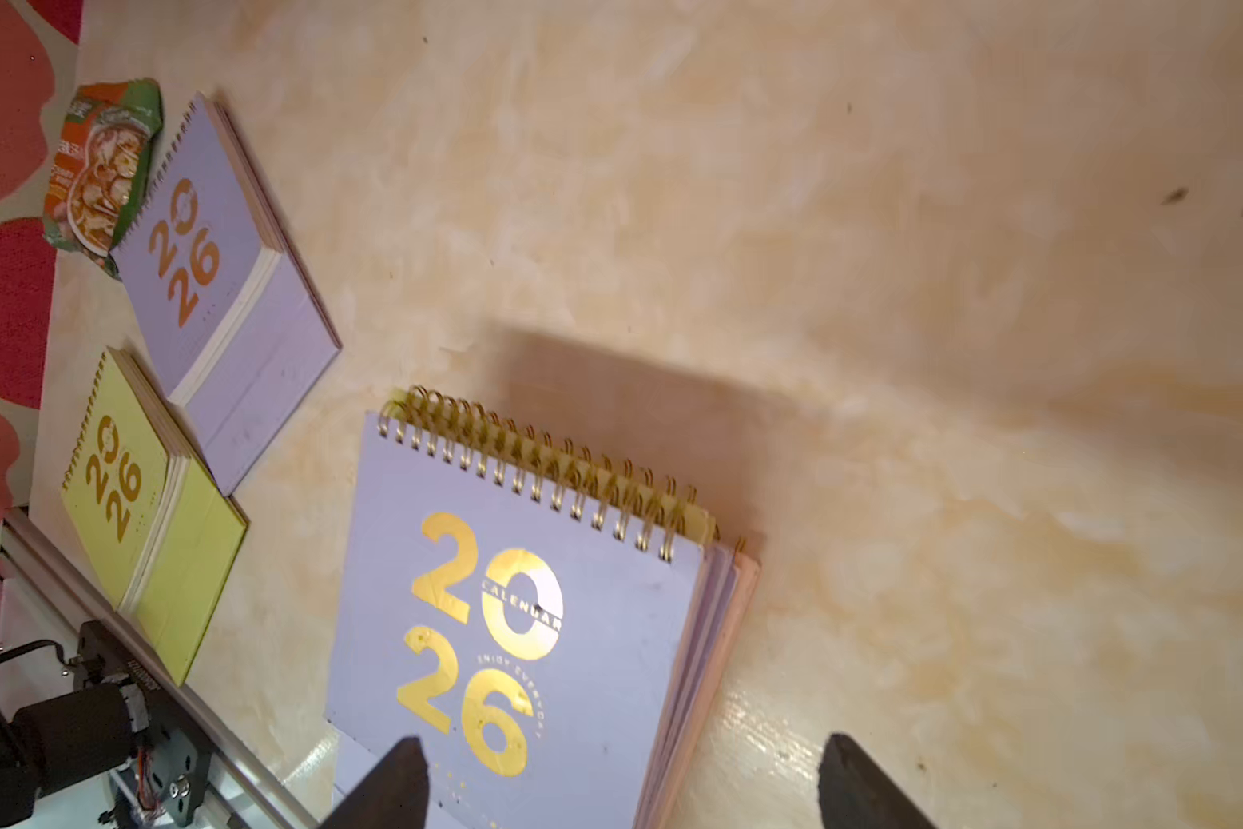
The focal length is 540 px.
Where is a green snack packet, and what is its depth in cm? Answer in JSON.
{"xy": [97, 166], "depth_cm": 42.6}
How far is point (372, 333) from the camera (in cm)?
31.4
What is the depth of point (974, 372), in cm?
18.4
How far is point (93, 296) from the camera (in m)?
0.476
